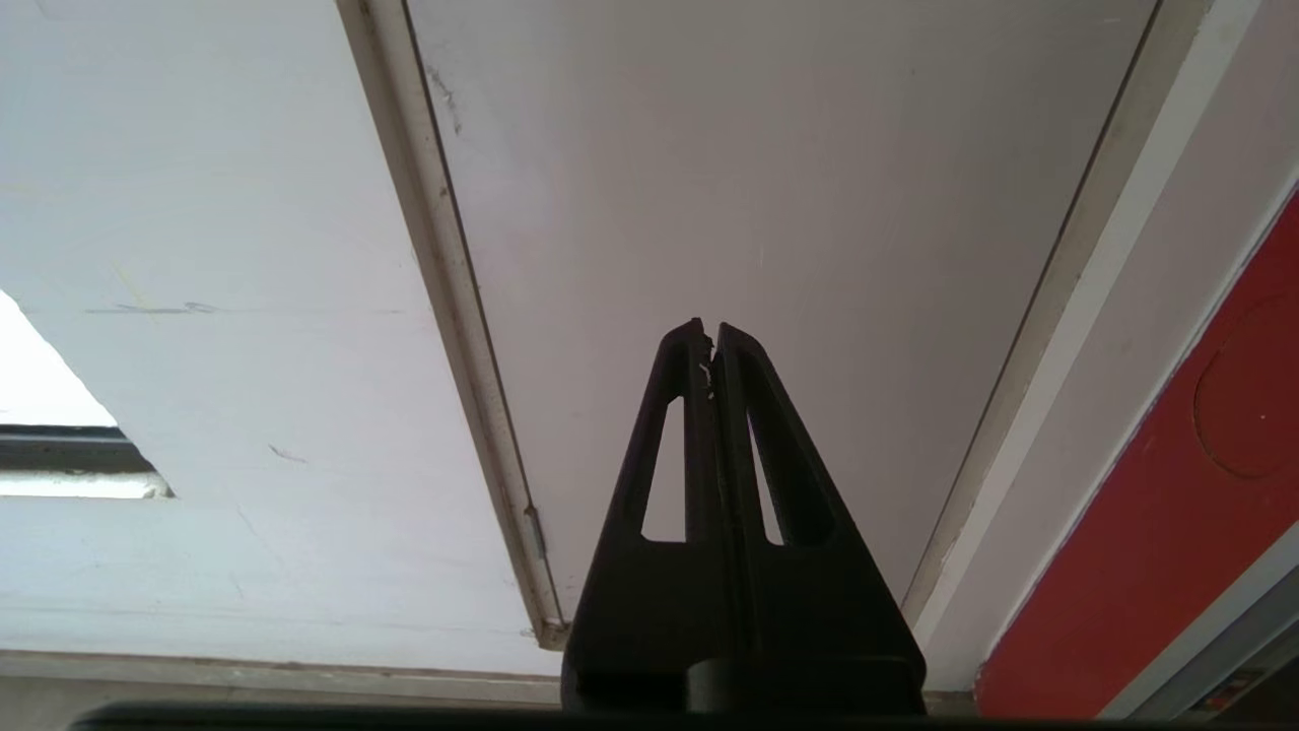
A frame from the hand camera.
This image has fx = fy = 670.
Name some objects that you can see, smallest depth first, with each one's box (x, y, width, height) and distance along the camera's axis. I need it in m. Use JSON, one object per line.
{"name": "white door", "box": [411, 0, 741, 617], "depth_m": 0.537}
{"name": "red panel", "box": [975, 200, 324, 518], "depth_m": 0.552}
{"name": "window", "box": [0, 291, 170, 208], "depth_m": 0.887}

